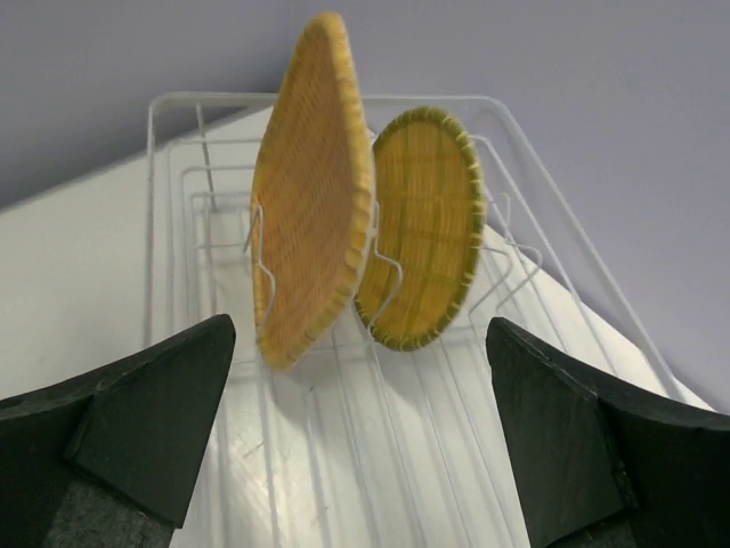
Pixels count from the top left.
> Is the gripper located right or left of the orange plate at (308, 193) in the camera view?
right
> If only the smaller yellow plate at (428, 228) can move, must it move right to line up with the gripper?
no
